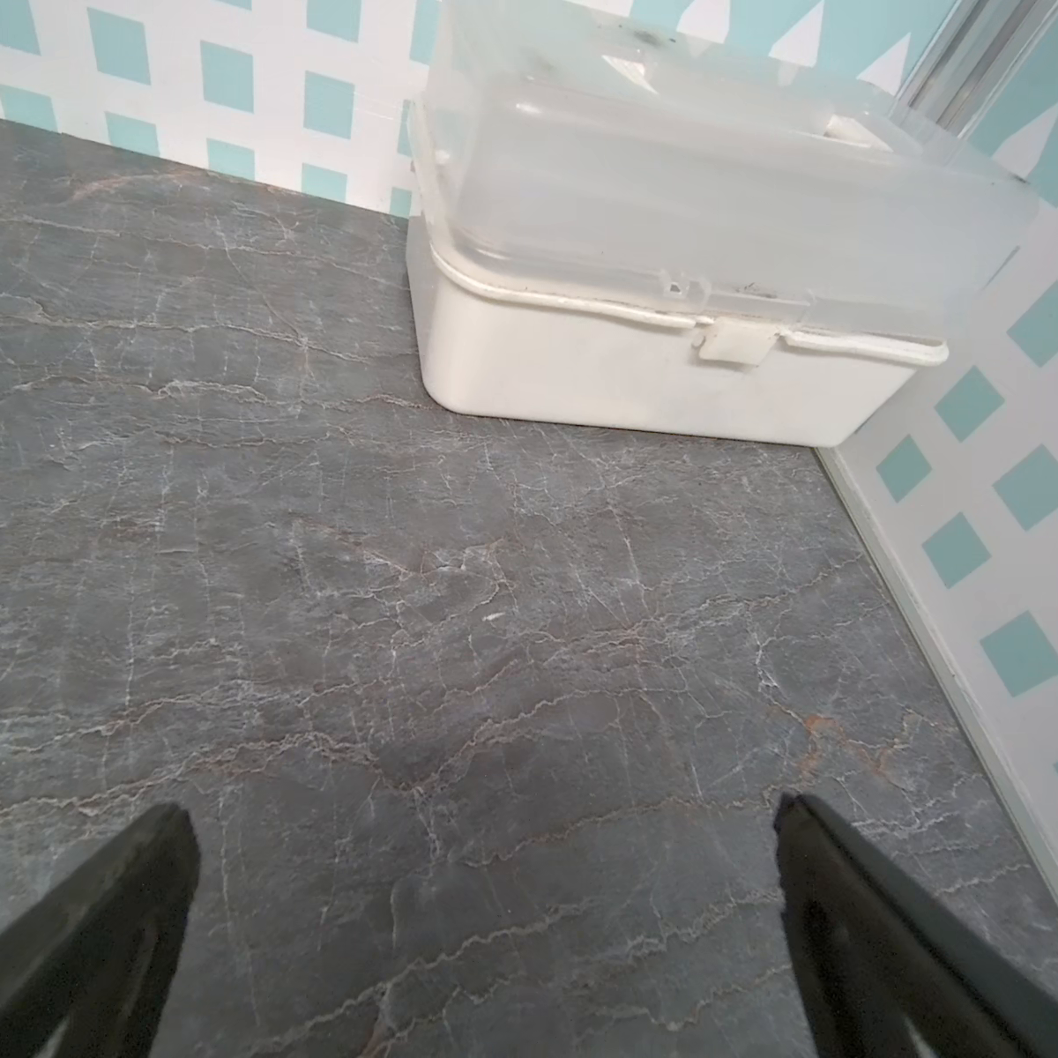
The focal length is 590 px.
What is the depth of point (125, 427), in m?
0.23
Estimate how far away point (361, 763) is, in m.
0.18
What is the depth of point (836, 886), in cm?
8.0
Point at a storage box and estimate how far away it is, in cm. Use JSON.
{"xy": [706, 244], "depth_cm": 23.8}
